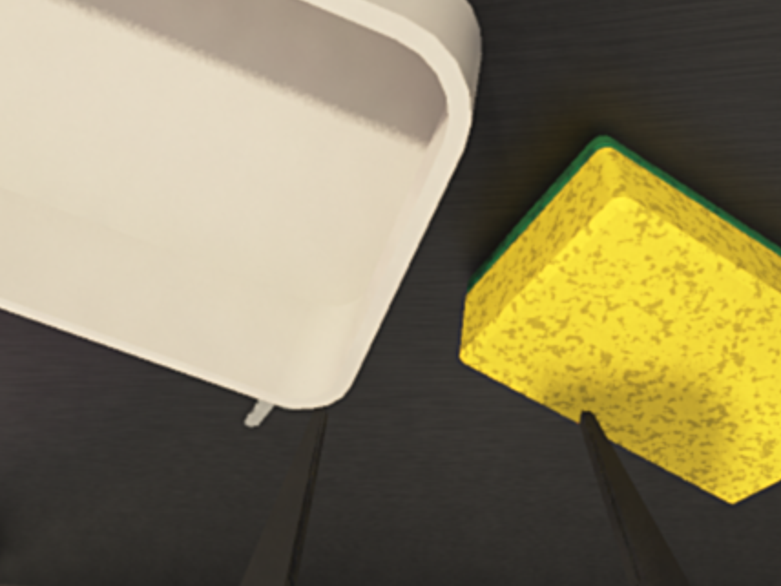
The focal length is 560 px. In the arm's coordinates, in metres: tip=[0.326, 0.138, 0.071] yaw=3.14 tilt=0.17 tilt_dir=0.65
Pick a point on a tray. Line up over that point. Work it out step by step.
Tray: at (130, 90)
Where the gripper would land: (464, 308)
Gap right in the image ≈ -0.094 m
Gap up in the image ≈ 0.069 m
Image right, in the arm's axes = (cos(yaw), sin(yaw)) = (cos(3.14), sin(3.14)) = (-1.000, 0.002)
Image up, in the arm's axes = (-sin(yaw), cos(yaw)) = (-0.002, -1.000)
Move = gap right × image right + gap up × image up = -0.094 × (-1.000, 0.002) + 0.069 × (-0.002, -1.000) = (0.094, -0.069) m
Goal = tip + move = (0.326, 0.138) + (0.094, -0.069) = (0.420, 0.069) m
Length of the move = √(0.094² + (-0.069)²) = 0.117 m
Lined up before the move (within 0.02 m)? 0.117 ≥ 0.02, so no
